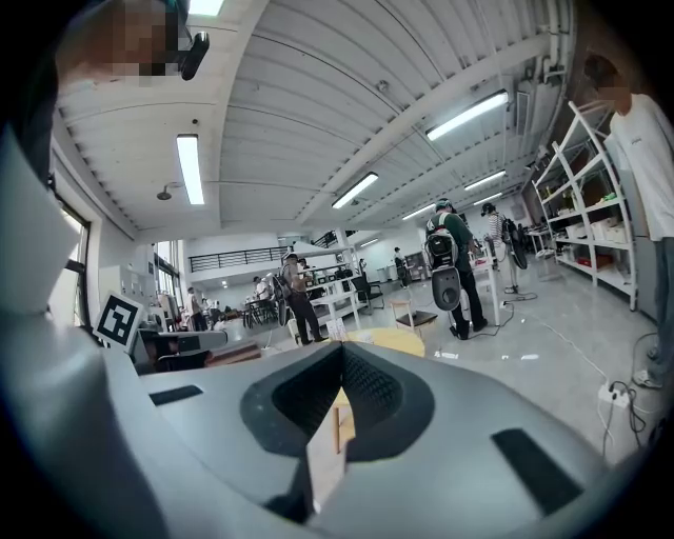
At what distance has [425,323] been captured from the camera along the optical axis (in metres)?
1.485

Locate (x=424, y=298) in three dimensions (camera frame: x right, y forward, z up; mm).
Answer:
(2054, 3641, -850)

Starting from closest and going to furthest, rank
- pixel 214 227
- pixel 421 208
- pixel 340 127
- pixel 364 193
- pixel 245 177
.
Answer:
pixel 340 127
pixel 245 177
pixel 214 227
pixel 364 193
pixel 421 208

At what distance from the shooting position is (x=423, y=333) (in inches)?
79.85

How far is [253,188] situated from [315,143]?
1374 millimetres

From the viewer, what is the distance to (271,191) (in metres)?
2.702

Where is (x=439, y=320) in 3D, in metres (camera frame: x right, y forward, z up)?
(1.565, 2.242, -0.904)

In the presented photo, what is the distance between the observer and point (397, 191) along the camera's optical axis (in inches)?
150.44

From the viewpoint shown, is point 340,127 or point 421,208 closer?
point 340,127

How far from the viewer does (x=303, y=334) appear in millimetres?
2690

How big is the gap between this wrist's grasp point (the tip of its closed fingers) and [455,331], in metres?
2.208

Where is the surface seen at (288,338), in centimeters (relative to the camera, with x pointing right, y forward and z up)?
(-118.7, 323.1, -164.2)

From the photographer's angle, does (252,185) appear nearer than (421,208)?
Yes

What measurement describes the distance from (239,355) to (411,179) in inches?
208.06

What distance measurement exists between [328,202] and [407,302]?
10.117ft

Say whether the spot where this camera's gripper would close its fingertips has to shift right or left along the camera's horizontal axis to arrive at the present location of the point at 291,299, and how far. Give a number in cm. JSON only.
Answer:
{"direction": "left", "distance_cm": 82.5}

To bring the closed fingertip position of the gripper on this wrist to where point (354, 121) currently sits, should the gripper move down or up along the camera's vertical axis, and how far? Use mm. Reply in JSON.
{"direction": "up", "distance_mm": 1897}

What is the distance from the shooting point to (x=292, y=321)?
3276mm

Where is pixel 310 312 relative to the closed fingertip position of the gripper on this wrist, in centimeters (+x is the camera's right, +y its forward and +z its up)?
(-53.1, 250.4, -76.2)

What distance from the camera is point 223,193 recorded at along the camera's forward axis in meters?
2.270

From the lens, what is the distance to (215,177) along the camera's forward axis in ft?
5.442

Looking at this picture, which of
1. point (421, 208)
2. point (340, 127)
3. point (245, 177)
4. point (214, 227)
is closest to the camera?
point (340, 127)

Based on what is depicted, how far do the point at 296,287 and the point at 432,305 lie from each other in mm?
2692

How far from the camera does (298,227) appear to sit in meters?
4.204

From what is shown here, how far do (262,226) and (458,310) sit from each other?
4.169 m

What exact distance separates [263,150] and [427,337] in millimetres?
3350

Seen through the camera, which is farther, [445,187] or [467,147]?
[445,187]
